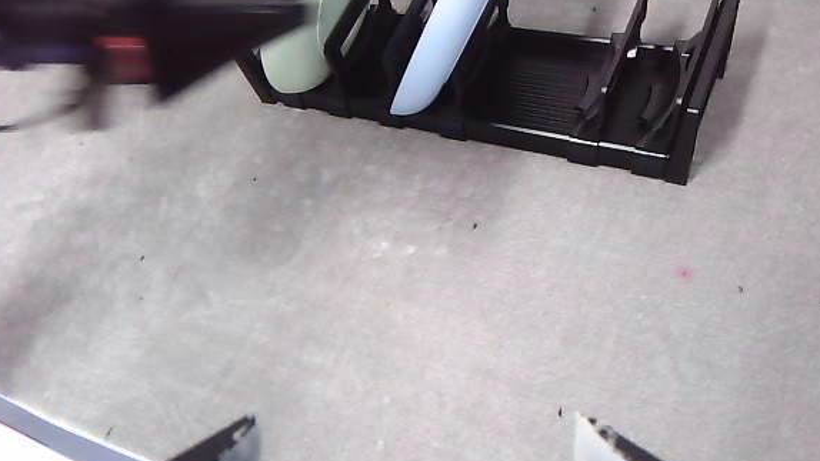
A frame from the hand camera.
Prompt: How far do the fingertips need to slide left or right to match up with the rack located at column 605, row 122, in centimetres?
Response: 14 cm right

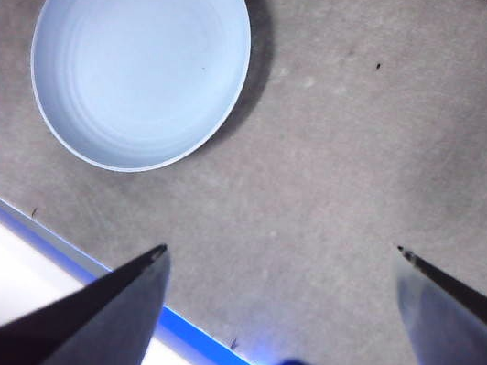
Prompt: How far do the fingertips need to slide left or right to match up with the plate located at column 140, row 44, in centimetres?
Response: 13 cm left

